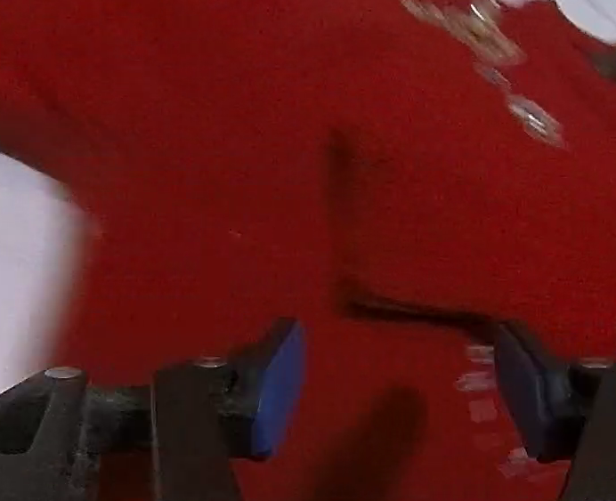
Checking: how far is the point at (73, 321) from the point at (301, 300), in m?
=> Best guess: 0.062 m.
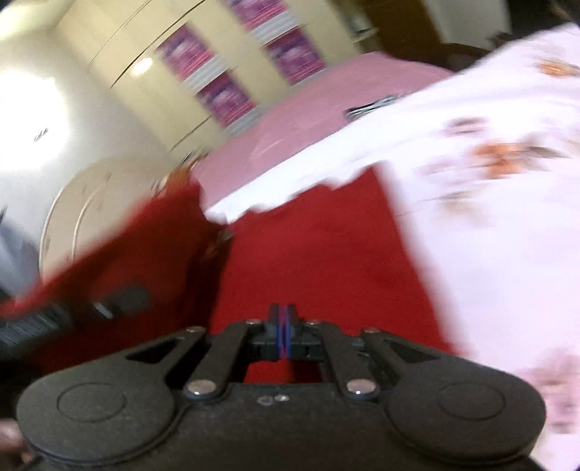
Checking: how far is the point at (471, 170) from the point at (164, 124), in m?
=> Best guess: 2.648 m.
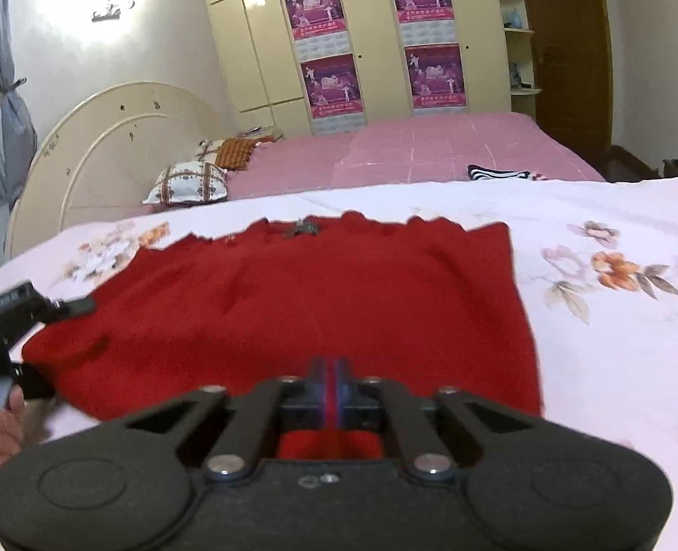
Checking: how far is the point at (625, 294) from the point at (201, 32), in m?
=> Best guess: 2.726 m.
